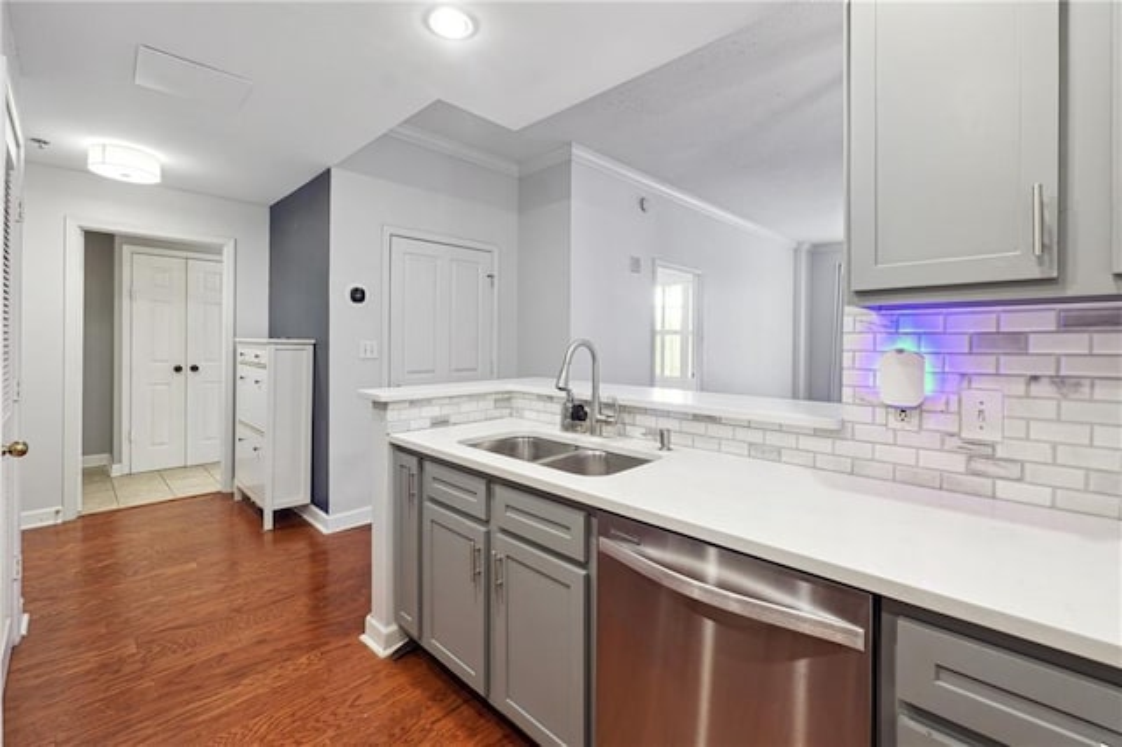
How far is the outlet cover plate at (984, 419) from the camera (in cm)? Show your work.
Opposite edges: (981, 389), (981, 442)
True span ≈ 13.3 cm
Apparent span = 442 - 389 = 53 px
Focal length ≈ 520 px
Distance from the camera = focal length × true span / apparent span = 520 × 13.3 / 53 = 130.5 cm
